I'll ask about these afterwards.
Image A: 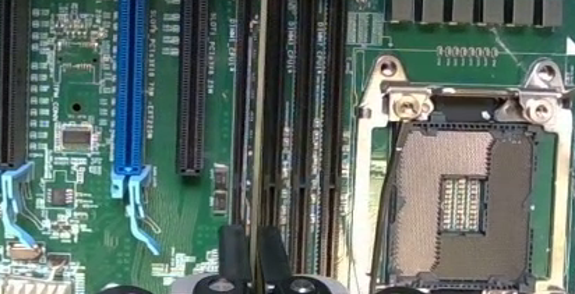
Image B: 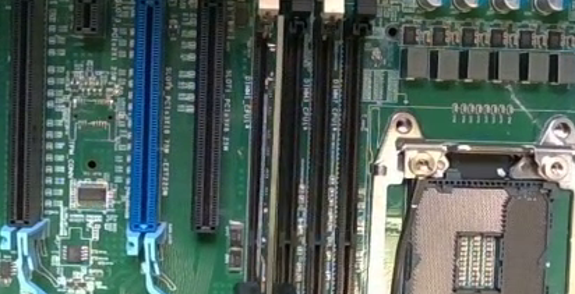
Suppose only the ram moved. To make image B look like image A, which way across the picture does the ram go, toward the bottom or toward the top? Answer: toward the top
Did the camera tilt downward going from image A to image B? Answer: no
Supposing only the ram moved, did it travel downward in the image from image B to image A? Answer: no
